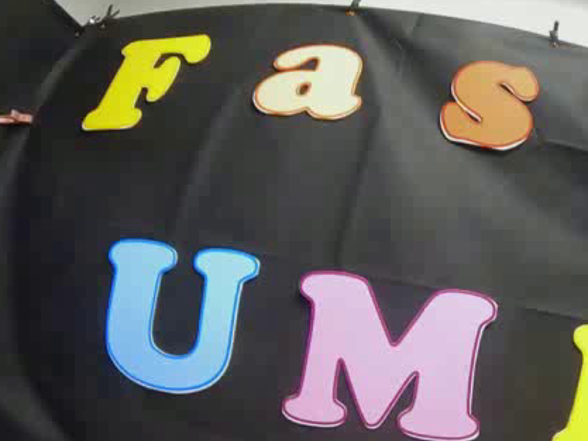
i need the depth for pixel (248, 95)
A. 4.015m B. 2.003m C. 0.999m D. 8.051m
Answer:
C. 0.999m
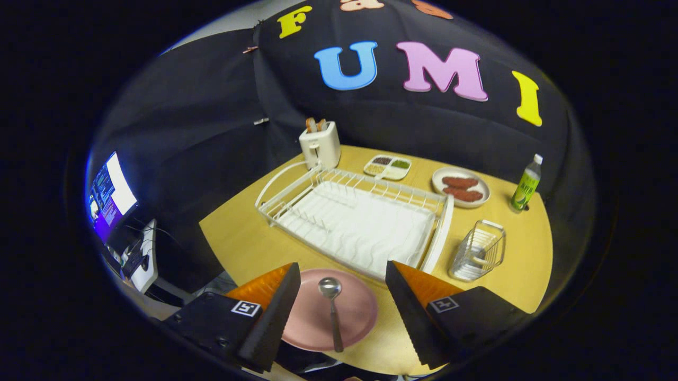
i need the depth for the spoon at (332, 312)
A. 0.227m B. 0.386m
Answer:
A. 0.227m
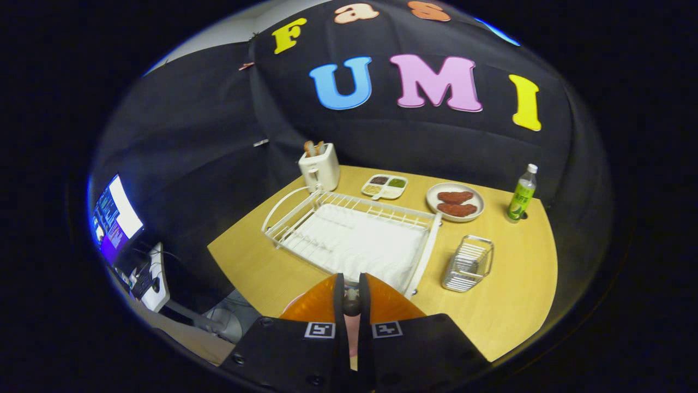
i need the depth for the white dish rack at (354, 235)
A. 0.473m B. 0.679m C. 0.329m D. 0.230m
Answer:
A. 0.473m
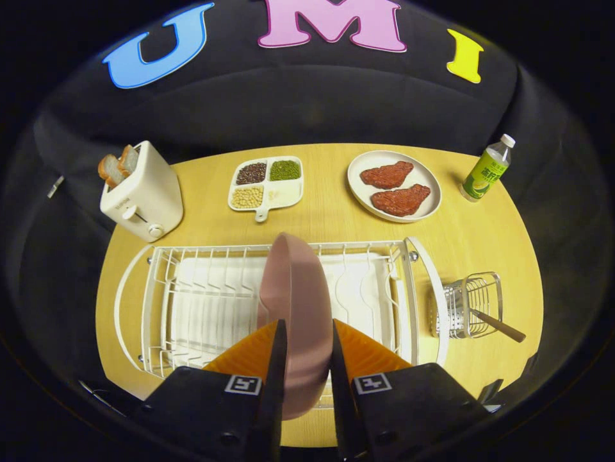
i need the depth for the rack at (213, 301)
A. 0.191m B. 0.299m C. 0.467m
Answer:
B. 0.299m
